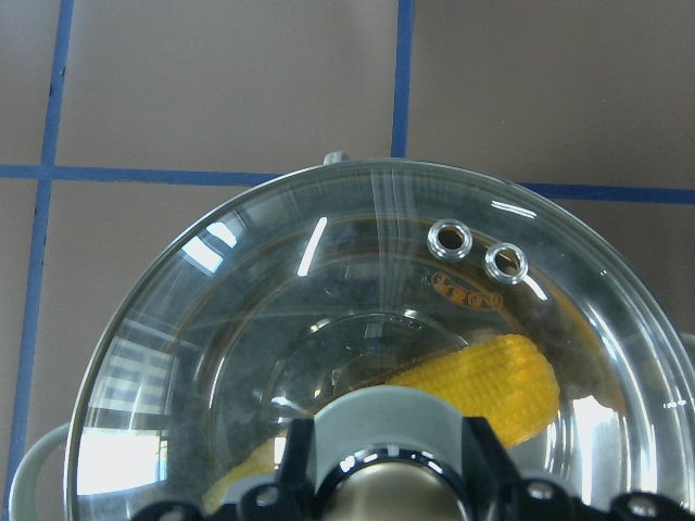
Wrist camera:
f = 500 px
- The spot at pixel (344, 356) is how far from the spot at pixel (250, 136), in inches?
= 6.5
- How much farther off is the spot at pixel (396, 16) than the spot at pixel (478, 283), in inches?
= 4.2
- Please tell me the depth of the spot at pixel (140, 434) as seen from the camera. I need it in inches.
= 8.2
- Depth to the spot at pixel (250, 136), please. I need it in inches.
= 13.6
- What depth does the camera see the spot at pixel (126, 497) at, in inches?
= 7.9
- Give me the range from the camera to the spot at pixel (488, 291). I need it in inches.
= 9.7
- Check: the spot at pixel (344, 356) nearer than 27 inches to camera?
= yep
